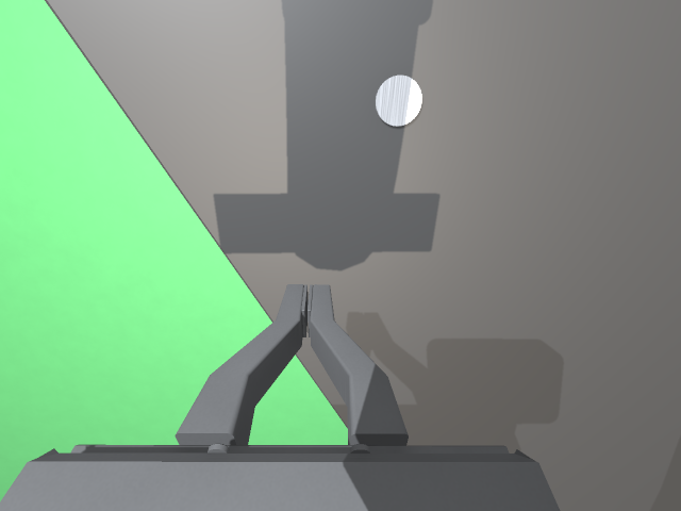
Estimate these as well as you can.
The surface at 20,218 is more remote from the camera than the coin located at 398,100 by 88.6 cm.
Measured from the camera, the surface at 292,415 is 148.6 cm away.
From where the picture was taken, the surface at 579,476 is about 32.4 cm away.
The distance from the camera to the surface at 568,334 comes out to 25.0 cm.
